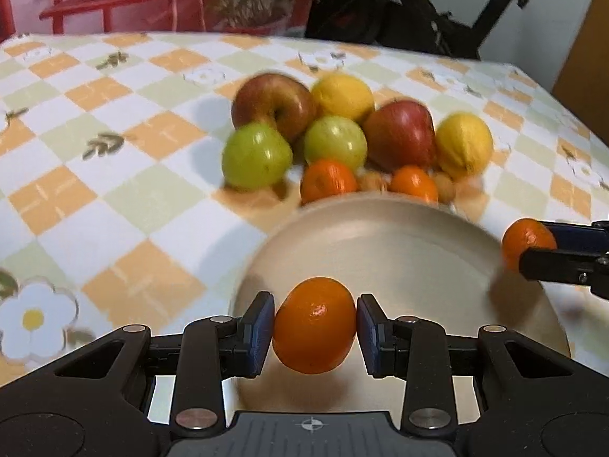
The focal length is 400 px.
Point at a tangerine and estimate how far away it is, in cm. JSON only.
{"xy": [316, 319], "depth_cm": 14.8}
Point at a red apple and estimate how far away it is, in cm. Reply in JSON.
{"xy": [274, 99], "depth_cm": 28.5}
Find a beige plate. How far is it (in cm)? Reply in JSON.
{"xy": [422, 260], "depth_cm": 25.2}
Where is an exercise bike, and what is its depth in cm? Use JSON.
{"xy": [354, 9], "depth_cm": 132.0}
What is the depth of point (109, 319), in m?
0.191
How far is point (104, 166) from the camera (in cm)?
27.3
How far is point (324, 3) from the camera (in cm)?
136.1
